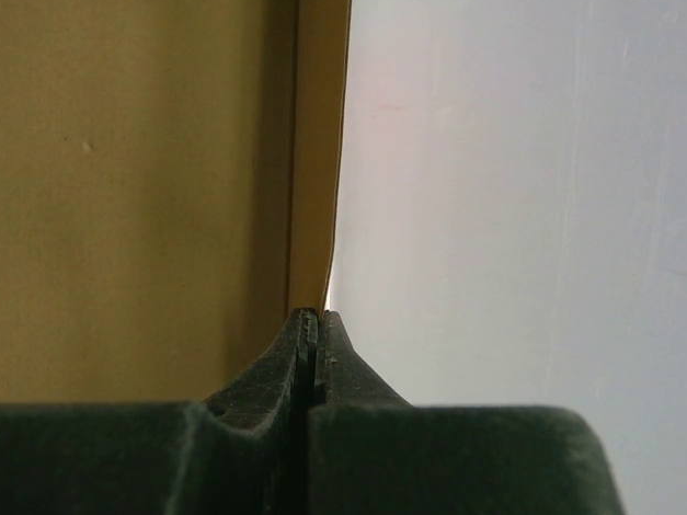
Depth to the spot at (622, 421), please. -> 41.3 cm
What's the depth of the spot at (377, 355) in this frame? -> 53.8 cm
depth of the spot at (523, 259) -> 44.0 cm
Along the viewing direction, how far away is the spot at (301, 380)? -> 9.3 cm
